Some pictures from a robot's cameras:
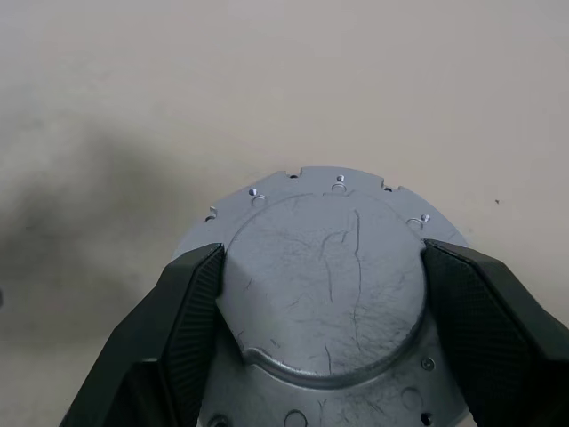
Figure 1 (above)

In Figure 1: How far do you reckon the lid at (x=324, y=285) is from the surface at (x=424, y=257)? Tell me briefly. Roughly 29 millimetres in a straight line.
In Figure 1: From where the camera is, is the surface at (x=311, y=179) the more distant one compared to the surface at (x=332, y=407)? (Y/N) Y.
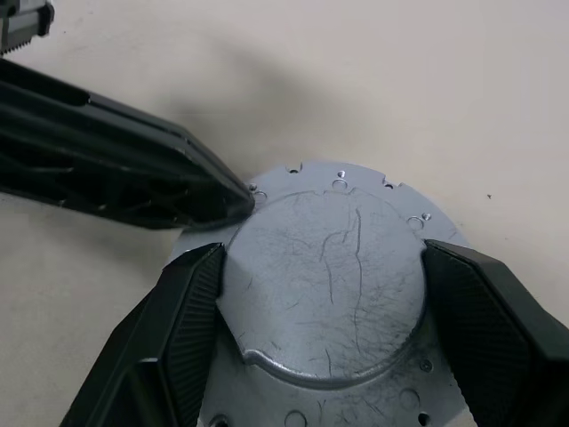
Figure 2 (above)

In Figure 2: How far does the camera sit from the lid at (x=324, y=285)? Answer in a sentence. Its depth is about 90 millimetres.
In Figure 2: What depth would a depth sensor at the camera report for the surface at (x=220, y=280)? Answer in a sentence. The surface at (x=220, y=280) sits about 91 millimetres away.
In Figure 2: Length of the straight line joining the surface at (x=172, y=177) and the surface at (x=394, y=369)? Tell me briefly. ~68 millimetres
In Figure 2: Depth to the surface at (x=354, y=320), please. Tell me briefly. 85 millimetres.
